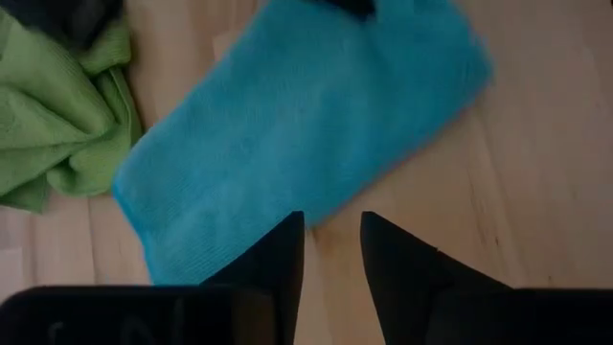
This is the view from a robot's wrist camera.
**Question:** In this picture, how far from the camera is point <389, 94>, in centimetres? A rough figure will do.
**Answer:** 15 cm.

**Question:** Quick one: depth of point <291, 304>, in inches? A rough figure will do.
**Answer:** 3 in.

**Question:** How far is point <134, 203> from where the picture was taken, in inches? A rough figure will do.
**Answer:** 7 in.

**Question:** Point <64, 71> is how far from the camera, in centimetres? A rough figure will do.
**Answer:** 21 cm.

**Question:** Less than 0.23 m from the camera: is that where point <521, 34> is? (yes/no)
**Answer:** Yes.

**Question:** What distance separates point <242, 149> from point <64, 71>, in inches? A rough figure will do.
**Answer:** 6 in.

